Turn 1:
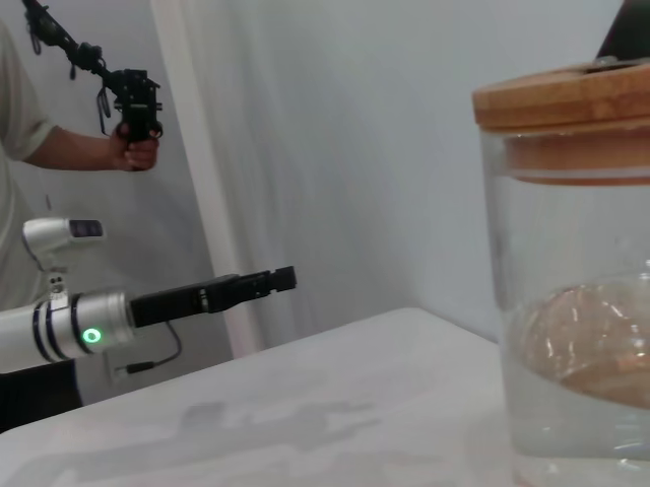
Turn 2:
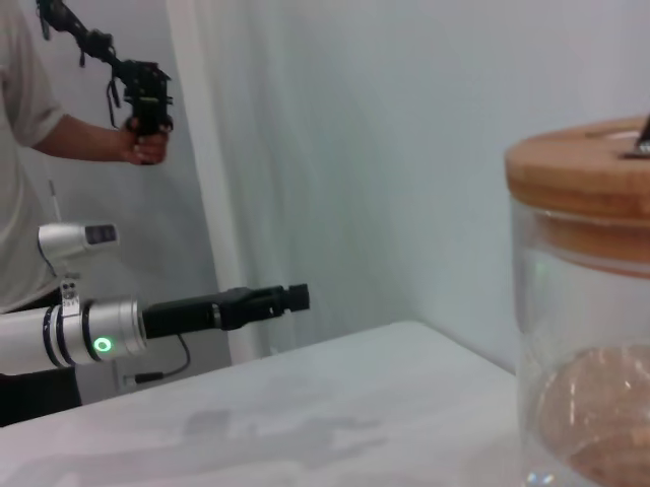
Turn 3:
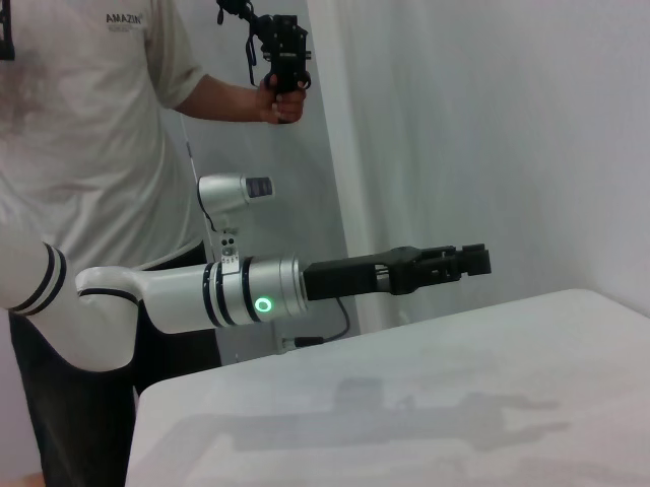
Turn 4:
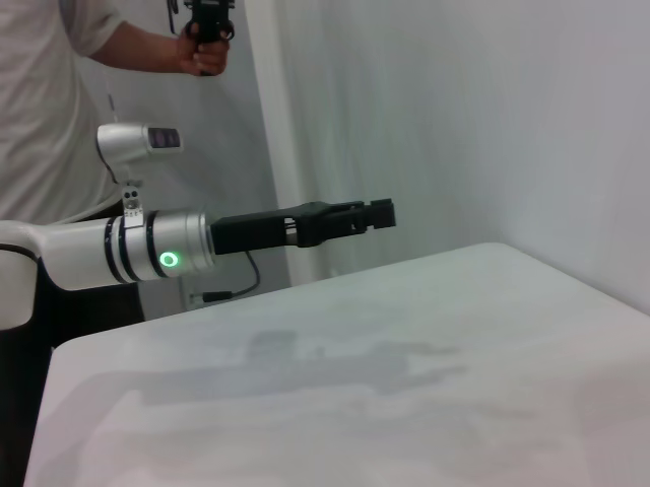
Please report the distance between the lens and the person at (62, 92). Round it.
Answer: 1.06 metres
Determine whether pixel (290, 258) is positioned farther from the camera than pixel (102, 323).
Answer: Yes
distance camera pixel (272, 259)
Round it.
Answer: 1.89 metres
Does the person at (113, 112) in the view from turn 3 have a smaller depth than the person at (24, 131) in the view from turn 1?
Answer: Yes
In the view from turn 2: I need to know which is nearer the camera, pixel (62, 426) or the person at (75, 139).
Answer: Pixel (62, 426)
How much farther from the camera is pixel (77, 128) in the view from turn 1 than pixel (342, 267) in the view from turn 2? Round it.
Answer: 0.55 metres
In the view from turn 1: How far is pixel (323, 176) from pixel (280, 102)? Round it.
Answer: 0.21 metres
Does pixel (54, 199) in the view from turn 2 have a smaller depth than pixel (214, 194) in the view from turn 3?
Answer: No
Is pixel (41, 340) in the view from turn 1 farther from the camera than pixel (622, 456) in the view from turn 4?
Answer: Yes
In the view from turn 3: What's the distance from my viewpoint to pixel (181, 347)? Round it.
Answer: 1.11 metres
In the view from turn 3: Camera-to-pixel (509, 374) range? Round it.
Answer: 0.64 metres
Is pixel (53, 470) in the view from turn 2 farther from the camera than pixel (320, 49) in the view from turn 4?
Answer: No
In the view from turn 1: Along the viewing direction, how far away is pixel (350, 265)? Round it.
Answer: 1.12 metres
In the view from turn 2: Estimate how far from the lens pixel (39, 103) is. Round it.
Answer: 1.19 metres
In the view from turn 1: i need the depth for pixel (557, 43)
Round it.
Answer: 0.58 metres
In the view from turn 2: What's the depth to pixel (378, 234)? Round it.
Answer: 1.02 metres
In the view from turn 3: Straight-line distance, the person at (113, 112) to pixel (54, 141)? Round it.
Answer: 0.11 metres
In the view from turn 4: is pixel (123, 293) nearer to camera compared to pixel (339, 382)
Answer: No
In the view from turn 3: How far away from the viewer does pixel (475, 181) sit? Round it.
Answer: 1.10 metres
